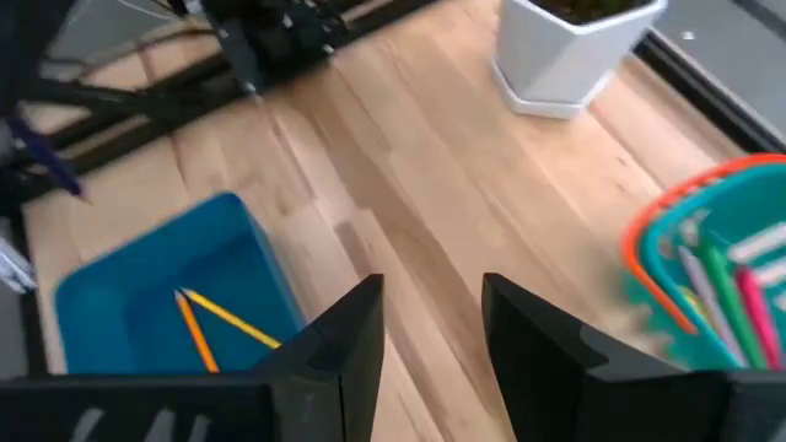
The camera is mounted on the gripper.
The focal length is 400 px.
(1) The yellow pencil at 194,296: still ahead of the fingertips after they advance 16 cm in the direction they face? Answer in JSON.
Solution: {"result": true}
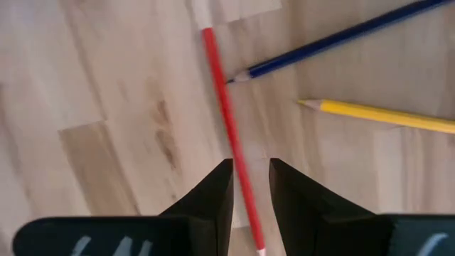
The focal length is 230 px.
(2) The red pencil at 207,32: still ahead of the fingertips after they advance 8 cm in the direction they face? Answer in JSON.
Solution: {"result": false}
